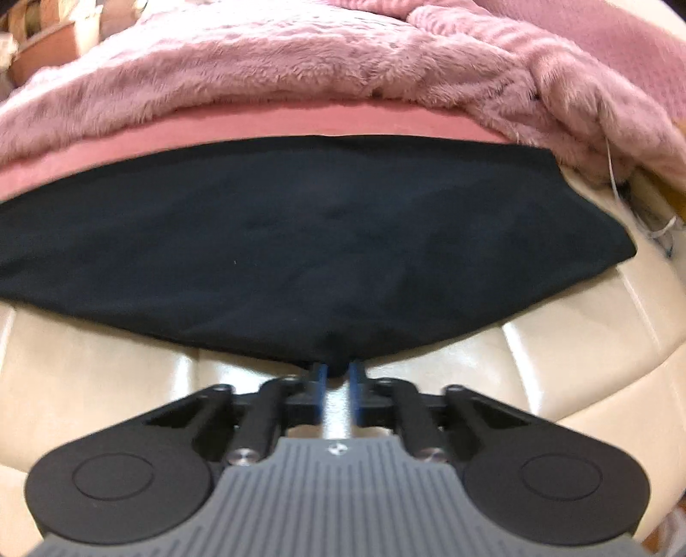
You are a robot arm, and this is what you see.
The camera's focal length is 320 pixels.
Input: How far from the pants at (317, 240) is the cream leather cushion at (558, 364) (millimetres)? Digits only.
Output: 185
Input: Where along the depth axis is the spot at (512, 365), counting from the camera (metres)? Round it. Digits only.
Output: 0.18
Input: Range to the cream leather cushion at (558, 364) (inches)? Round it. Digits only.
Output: 7
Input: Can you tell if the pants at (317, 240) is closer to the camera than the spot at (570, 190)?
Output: Yes
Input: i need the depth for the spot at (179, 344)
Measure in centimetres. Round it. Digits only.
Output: 17
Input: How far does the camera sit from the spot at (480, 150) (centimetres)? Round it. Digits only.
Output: 30
